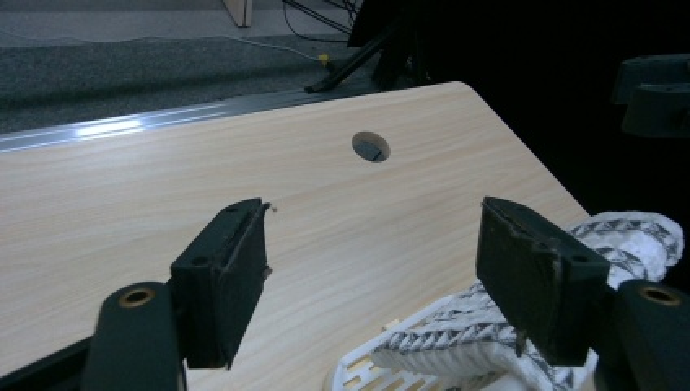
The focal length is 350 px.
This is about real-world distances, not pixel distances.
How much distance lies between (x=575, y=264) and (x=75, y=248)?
0.325 metres

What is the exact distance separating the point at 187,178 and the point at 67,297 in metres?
0.131

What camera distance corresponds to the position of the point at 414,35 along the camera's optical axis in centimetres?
129.6

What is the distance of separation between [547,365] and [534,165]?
45.4 centimetres

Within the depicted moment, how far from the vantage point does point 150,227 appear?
297 millimetres

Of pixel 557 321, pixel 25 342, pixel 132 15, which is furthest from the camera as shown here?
pixel 132 15

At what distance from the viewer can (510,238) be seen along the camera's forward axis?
8.3 centimetres

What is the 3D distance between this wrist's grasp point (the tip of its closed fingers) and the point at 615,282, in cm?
10.1

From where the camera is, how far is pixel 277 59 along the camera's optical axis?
4.775 ft

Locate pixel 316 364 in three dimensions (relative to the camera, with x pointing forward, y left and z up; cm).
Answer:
(27.4, 2.2, -13.1)

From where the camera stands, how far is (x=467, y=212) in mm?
413

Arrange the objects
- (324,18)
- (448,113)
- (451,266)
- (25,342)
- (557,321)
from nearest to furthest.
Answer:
(557,321), (25,342), (451,266), (448,113), (324,18)

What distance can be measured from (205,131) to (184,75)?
3.432 feet

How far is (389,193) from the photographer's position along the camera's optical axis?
0.395 metres

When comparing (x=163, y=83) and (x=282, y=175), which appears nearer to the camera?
(x=282, y=175)

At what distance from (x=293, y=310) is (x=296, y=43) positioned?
4.868 ft

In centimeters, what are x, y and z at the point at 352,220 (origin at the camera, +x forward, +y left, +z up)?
(35.9, -0.7, -2.5)

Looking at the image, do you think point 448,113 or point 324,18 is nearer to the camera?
point 448,113

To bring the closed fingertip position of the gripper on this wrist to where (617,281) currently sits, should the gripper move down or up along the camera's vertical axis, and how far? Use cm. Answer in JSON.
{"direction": "down", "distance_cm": 2.6}

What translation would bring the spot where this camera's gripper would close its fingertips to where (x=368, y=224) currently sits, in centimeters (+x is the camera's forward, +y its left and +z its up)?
(25.0, -1.5, -2.1)

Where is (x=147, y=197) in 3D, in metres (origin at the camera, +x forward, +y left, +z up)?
(0.310, 0.175, -0.002)

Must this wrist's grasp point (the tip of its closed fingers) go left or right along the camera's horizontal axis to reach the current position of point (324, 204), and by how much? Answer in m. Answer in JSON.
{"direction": "left", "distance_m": 0.030}

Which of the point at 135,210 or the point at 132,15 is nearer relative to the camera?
the point at 135,210

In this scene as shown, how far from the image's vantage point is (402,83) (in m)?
1.522

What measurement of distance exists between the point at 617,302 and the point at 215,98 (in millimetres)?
1334

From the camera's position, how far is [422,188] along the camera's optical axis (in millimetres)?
414

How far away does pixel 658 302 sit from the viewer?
6.0cm
